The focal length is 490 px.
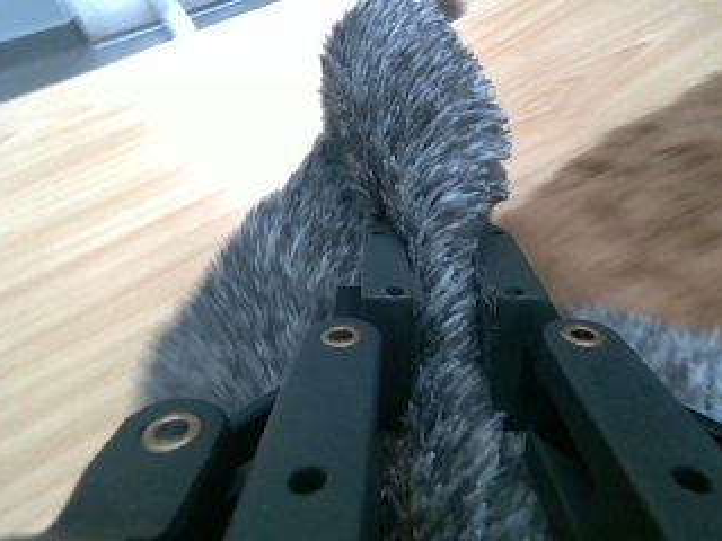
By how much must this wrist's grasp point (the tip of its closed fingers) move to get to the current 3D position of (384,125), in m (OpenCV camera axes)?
(-0.008, -0.028, 0.001)

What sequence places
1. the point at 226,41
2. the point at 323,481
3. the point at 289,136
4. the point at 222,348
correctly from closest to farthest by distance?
the point at 323,481 → the point at 222,348 → the point at 289,136 → the point at 226,41

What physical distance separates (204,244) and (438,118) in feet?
0.650

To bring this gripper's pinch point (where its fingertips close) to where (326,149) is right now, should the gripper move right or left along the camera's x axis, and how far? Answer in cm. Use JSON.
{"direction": "left", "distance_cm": 2.3}

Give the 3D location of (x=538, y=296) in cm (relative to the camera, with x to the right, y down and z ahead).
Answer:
(3.0, 0.4, 8.2)

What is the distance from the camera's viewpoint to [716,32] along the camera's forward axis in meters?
0.343

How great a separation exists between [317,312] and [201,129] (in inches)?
9.58

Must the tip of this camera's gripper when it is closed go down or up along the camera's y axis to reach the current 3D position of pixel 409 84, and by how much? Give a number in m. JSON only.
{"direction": "up", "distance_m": 0.037}

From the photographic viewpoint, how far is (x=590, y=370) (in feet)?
0.216

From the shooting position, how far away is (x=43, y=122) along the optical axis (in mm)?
343

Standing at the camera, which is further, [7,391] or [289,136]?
[289,136]

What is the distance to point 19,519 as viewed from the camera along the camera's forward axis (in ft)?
0.673

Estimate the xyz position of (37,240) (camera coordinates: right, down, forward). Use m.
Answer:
(-0.179, -0.017, 0.286)

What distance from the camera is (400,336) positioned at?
0.085m

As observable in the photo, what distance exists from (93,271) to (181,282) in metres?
0.050

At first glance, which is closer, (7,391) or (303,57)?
(7,391)

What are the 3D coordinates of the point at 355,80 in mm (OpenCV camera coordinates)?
(-1, -45, 115)

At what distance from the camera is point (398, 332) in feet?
0.277

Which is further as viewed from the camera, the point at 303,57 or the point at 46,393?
the point at 303,57

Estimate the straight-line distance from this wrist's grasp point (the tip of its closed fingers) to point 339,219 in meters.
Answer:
0.033

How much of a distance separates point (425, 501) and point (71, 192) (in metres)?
0.302

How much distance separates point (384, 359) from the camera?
3.38 inches

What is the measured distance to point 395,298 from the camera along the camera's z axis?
8.3 centimetres

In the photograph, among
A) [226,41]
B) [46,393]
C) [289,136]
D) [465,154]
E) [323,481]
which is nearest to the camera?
[323,481]

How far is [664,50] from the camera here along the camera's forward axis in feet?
1.102

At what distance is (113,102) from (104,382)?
208 mm

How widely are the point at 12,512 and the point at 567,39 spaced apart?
423 millimetres
